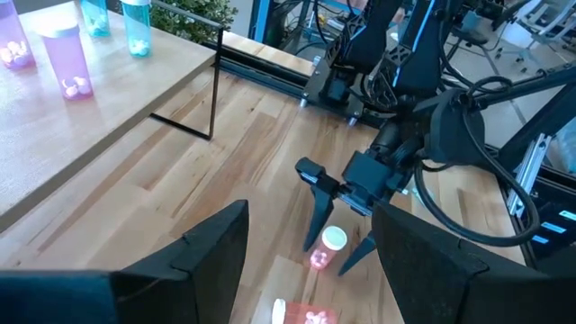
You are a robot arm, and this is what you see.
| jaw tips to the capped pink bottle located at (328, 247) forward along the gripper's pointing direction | 17 cm. |
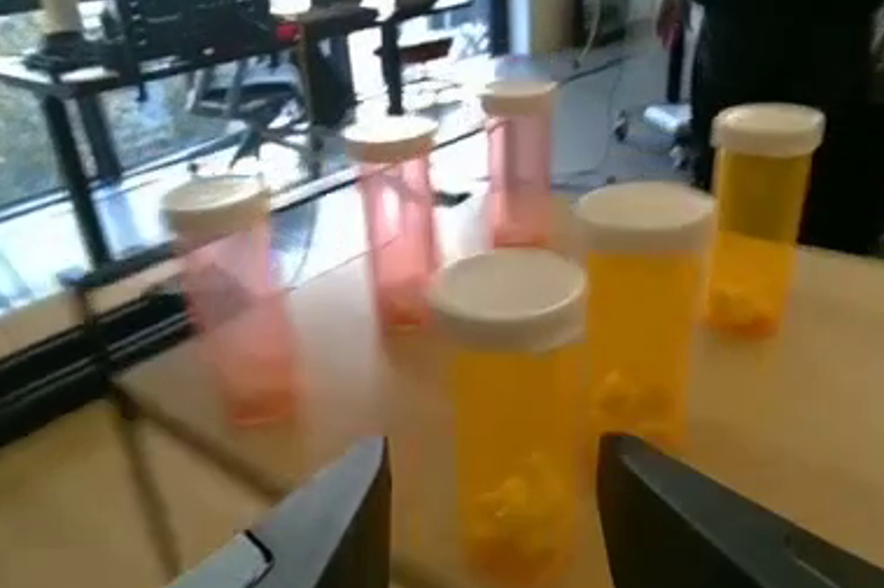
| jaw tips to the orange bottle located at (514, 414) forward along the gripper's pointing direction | 2 cm. |
